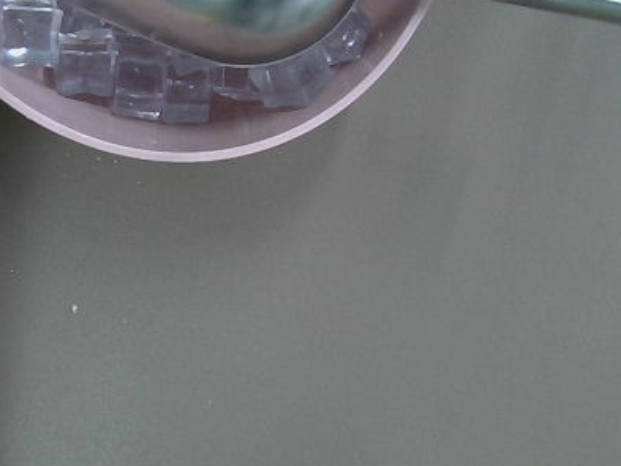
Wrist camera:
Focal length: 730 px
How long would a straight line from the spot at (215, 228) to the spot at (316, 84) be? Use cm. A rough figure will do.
It's about 10 cm.
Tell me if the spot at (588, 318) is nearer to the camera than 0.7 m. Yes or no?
yes
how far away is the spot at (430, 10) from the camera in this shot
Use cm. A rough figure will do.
Maybe 37 cm.
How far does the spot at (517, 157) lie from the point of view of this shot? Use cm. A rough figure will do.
The camera is 39 cm from the spot at (517, 157).
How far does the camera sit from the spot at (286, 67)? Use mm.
Its depth is about 290 mm.
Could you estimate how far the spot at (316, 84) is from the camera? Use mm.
Depth: 297 mm.
